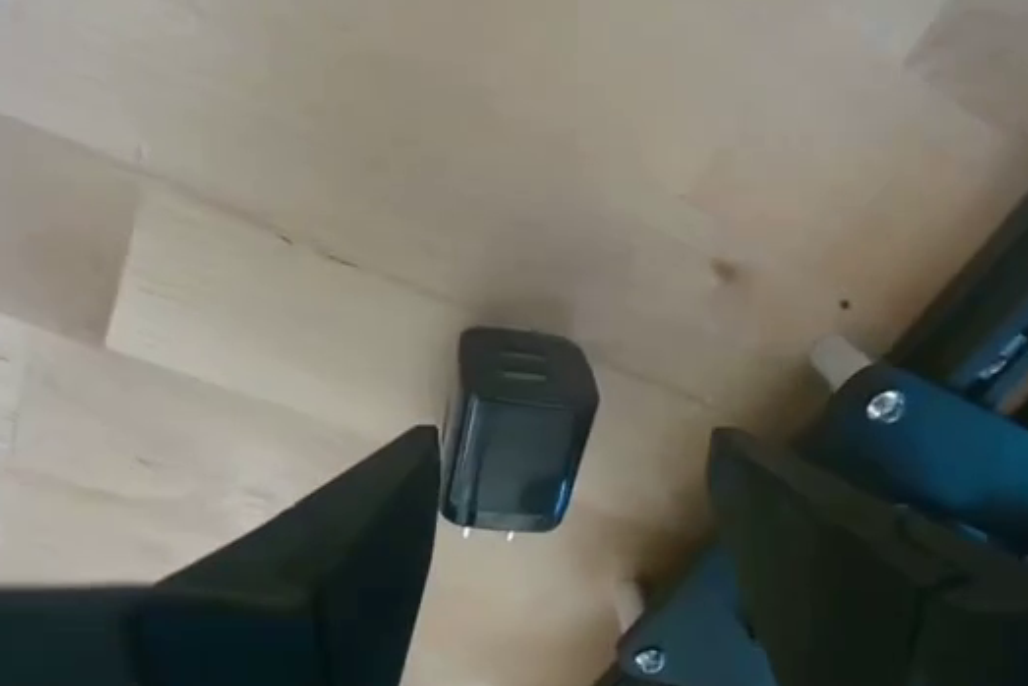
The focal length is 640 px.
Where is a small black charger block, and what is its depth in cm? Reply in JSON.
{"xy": [515, 431], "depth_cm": 12.8}
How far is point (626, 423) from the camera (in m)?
0.18
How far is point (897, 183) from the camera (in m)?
0.15
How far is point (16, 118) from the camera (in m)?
0.12
